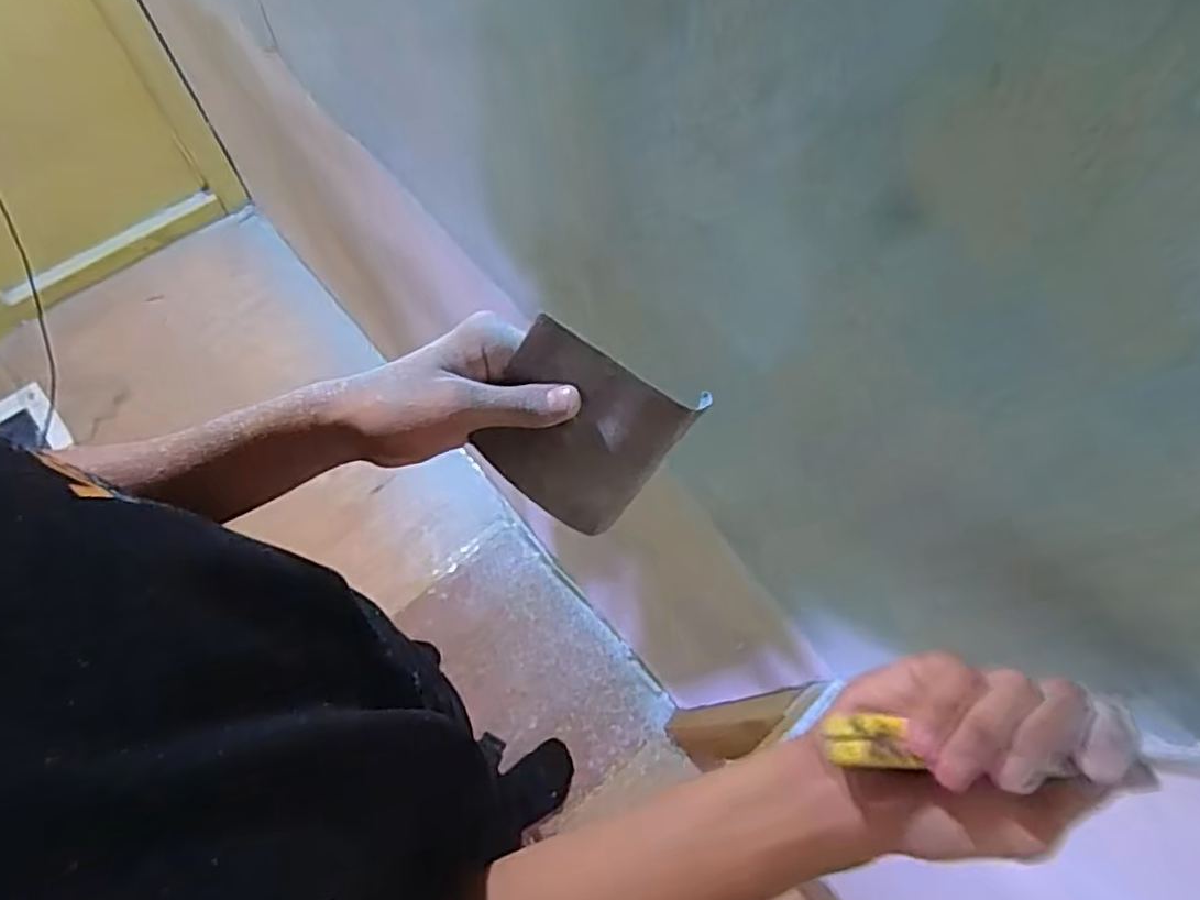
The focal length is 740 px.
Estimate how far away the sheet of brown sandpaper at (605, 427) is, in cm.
37.2
